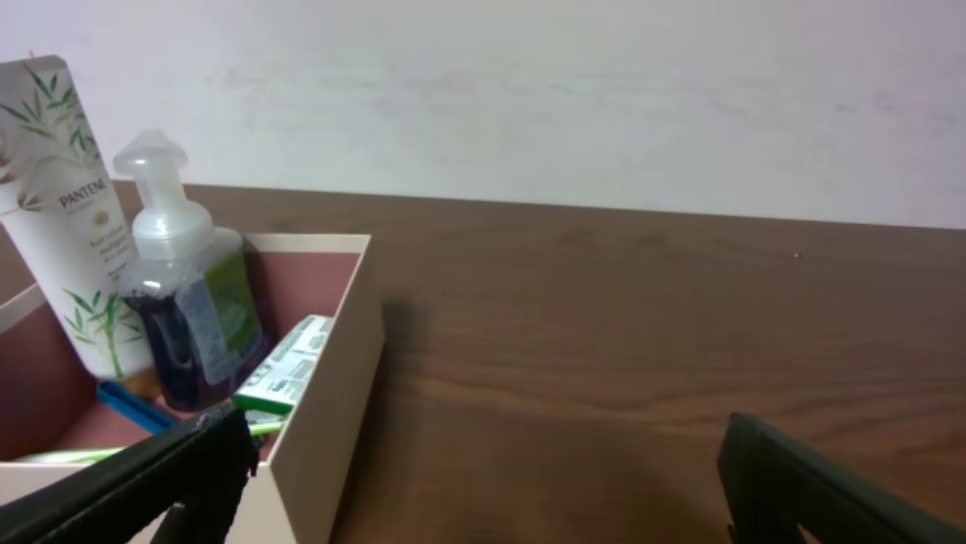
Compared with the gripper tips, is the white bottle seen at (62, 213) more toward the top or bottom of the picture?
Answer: Top.
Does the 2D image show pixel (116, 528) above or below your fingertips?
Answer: Below.
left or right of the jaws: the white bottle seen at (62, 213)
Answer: Left.
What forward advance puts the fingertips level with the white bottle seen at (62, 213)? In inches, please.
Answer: 6.9 in.
